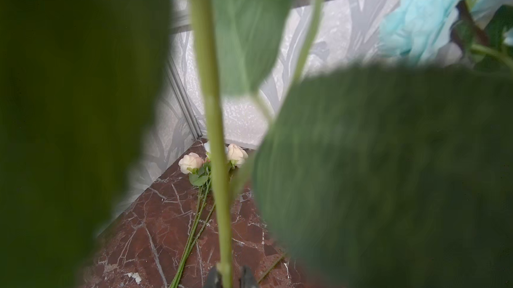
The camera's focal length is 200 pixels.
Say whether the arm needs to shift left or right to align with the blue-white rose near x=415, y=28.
right
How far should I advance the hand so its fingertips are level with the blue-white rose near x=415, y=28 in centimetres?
9.0 centimeters
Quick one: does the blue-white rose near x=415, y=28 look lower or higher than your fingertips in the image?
higher
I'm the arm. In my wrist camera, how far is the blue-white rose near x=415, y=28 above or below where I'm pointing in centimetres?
up by 10.1 centimeters
